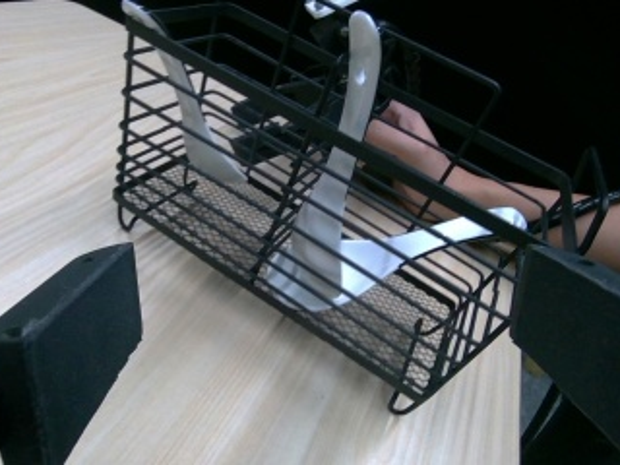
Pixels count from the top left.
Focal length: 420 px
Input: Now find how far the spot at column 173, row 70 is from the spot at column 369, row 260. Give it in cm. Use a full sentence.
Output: The segment joining the spot at column 369, row 260 and the spot at column 173, row 70 has a length of 13.3 cm.
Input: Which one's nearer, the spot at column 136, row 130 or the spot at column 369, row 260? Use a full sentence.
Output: Of the spot at column 136, row 130 and the spot at column 369, row 260, the shallower in depth is the spot at column 369, row 260.
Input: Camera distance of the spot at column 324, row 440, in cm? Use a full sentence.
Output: By my estimate, the spot at column 324, row 440 is 20.2 cm from the camera.
